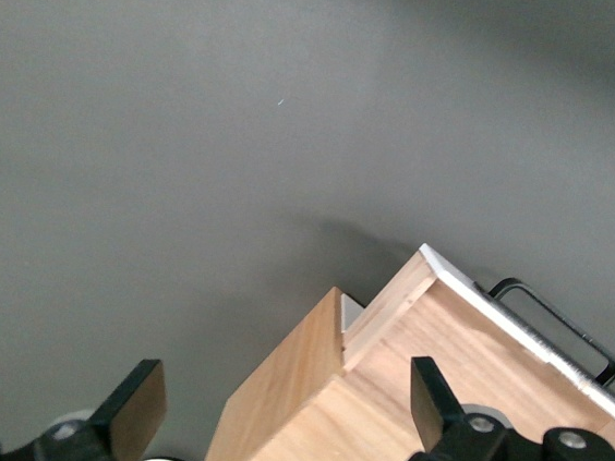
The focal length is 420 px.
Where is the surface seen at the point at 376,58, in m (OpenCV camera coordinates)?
(0.083, -0.206, 0.500)

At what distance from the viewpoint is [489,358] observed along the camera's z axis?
1.560 ft

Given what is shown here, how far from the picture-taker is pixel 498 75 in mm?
495

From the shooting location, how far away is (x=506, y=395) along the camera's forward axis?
0.49 metres

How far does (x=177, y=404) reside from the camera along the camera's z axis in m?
0.67

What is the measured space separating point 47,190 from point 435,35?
1.777 ft

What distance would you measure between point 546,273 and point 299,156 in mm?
367

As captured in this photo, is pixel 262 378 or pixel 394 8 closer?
pixel 394 8

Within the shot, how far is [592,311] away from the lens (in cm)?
57.2

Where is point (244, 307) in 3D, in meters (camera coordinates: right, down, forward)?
(-0.090, 0.111, 0.609)

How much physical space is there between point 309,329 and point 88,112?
398 millimetres

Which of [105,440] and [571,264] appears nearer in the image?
[105,440]

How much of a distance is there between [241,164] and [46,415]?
21.01 inches

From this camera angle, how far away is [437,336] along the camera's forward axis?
473 millimetres

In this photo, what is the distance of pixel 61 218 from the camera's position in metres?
0.59

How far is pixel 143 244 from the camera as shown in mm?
592
